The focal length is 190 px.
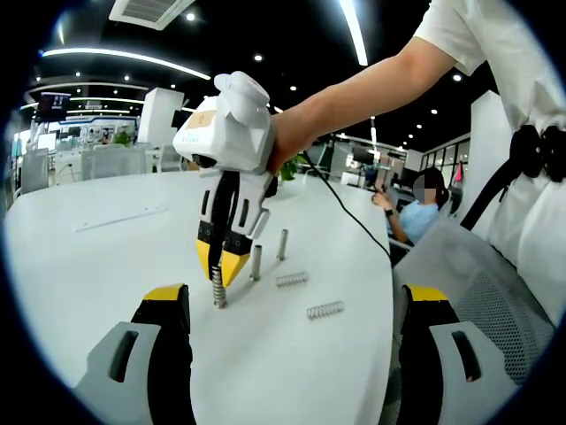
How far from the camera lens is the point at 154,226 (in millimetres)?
337

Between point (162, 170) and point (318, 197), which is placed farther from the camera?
point (162, 170)

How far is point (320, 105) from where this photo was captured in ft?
0.603

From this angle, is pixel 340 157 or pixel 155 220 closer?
pixel 155 220

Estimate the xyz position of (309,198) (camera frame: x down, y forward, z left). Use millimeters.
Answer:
(-43, 905, -83)

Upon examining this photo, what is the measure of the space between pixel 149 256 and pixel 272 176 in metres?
0.259

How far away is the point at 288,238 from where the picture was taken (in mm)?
433

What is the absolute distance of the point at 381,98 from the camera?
183 millimetres

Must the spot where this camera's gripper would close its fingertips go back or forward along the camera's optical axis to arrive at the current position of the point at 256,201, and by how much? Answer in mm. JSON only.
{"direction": "forward", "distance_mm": 52}

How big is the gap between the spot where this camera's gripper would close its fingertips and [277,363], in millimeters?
101

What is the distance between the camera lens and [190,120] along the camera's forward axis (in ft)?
0.366

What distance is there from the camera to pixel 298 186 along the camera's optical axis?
3.902 ft

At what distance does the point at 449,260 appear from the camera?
0.718 feet

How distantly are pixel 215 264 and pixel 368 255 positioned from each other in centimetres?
35.5

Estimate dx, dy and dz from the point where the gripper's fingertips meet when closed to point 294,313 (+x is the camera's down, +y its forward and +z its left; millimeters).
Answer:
(79, 100, 1)

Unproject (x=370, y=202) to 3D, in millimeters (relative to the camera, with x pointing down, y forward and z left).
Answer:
(-35, 1168, -524)

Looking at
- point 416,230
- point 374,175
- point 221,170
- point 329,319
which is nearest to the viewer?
point 221,170

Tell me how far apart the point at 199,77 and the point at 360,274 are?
18.192 ft

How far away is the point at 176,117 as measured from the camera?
295.2cm

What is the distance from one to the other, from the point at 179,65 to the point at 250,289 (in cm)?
480.2

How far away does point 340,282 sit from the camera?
0.300 metres

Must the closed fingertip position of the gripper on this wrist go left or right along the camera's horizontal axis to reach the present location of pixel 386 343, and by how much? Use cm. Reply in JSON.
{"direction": "right", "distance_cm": 11.8}

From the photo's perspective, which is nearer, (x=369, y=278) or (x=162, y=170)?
(x=369, y=278)

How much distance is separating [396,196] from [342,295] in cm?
273.6

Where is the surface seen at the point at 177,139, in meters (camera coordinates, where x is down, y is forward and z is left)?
(-0.051, 0.114, 0.085)

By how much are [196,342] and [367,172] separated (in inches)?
203.18

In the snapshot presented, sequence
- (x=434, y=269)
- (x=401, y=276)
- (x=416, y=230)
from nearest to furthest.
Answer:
(x=434, y=269) → (x=401, y=276) → (x=416, y=230)
